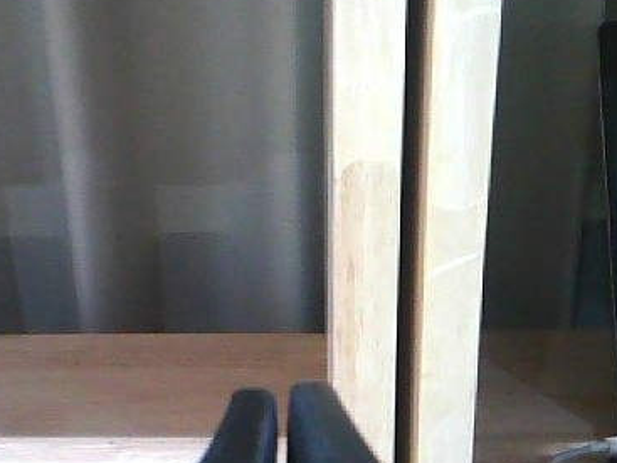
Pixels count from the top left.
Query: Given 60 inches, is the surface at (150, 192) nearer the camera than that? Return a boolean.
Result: True
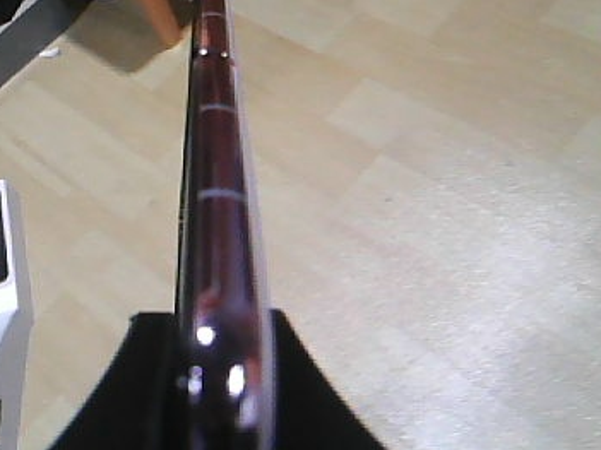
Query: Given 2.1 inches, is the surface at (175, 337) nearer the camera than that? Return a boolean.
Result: False
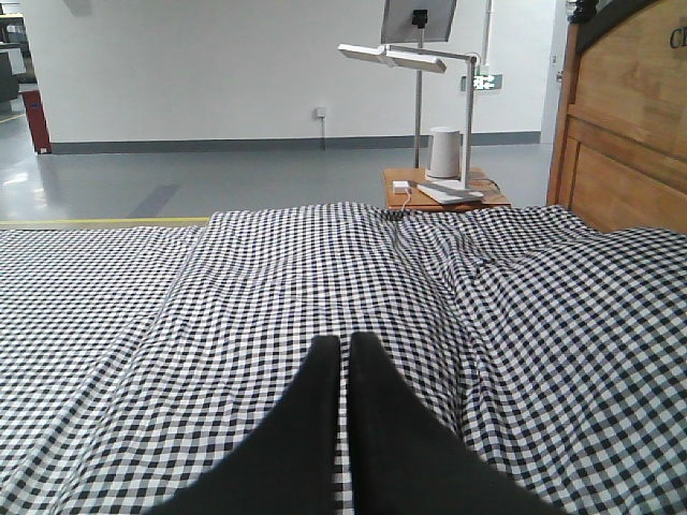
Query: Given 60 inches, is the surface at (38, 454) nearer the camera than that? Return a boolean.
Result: True
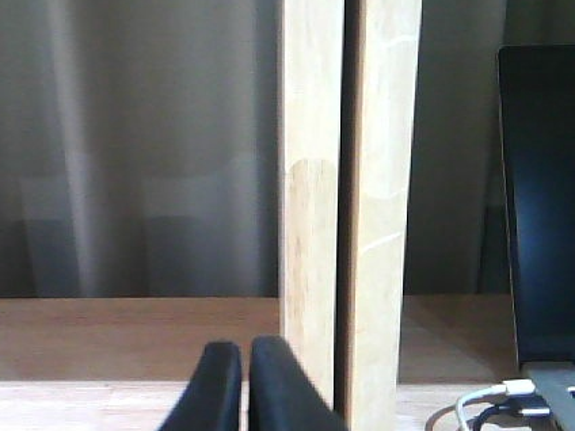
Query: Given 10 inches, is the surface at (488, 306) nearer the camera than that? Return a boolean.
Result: False
